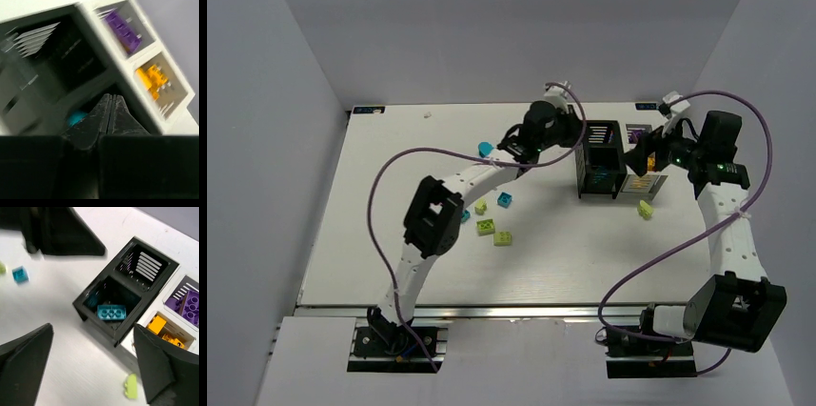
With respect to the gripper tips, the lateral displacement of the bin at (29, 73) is seventy-five millimetres to the left.
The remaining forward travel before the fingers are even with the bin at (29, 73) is forty millimetres.
